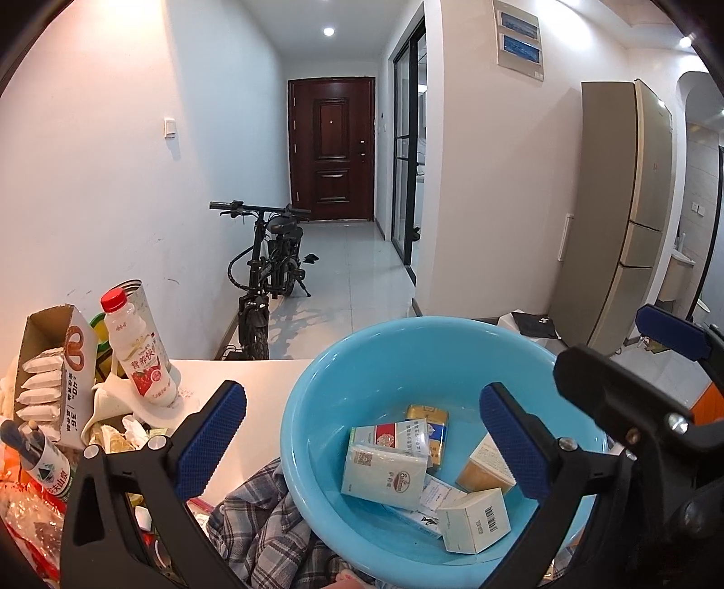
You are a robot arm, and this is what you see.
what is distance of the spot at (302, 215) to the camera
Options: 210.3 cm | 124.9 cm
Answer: 124.9 cm
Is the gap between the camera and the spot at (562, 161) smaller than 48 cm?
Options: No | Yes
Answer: No
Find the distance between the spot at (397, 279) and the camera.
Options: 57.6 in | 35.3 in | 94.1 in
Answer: 94.1 in
